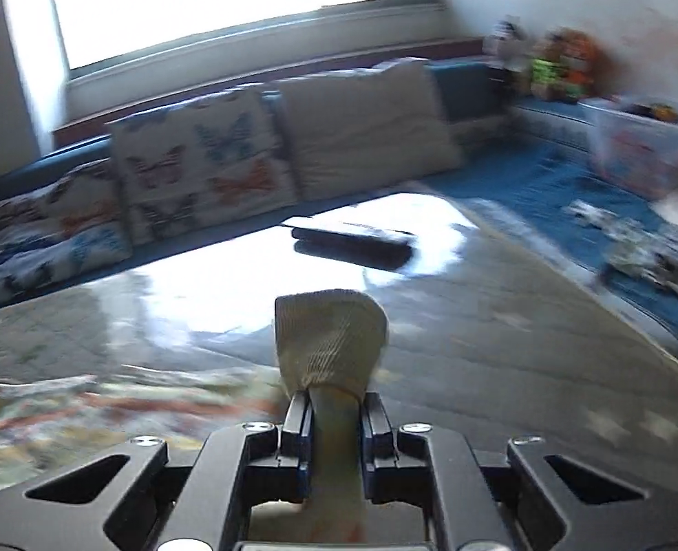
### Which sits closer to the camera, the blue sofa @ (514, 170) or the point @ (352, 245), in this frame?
The point @ (352, 245).

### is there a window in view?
yes, at the top

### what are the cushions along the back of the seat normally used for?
leaning on or resting against

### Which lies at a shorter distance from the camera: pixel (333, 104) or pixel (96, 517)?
Pixel (96, 517).

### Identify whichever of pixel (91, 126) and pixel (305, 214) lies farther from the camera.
Pixel (91, 126).

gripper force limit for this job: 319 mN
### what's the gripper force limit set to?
the gripper force limit is 319 mN.

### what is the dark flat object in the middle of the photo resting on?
the shiny tabletop

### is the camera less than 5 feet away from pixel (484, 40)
No.

